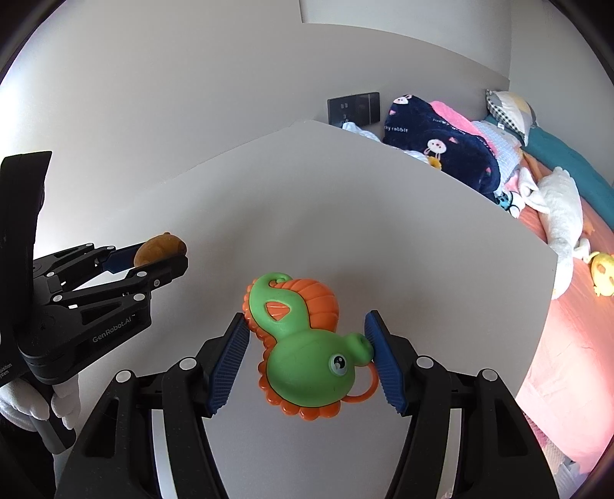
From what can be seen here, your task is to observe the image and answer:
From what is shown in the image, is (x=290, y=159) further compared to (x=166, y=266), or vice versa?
(x=290, y=159)

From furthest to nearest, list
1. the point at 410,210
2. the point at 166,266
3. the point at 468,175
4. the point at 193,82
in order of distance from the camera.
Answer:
the point at 468,175
the point at 193,82
the point at 410,210
the point at 166,266

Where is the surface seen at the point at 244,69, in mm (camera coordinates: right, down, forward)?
(-103, -311, 285)

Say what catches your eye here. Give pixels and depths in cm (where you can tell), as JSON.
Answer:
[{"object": "seahorse toy", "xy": [307, 349], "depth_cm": 8.7}, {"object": "desk", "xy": [383, 214], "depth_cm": 22.6}, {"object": "bed", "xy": [567, 314]}, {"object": "brown toy", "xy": [161, 245], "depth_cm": 15.6}]

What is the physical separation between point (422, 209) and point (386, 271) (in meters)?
0.096

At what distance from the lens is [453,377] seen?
0.221 feet

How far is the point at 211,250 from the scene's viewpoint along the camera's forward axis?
0.710 ft

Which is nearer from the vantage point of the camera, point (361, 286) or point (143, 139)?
point (361, 286)

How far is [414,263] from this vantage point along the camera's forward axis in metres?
0.186

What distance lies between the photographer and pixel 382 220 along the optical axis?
0.220m

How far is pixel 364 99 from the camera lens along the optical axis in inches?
18.07

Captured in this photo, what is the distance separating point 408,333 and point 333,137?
33.2 centimetres

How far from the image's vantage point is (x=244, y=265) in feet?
0.660

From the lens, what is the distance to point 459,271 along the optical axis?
175mm

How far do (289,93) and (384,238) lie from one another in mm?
347

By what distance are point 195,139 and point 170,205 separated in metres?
0.129

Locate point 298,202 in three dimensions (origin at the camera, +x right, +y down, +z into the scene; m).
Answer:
(-0.009, -0.060, 0.249)

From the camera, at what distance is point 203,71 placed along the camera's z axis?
0.819 ft
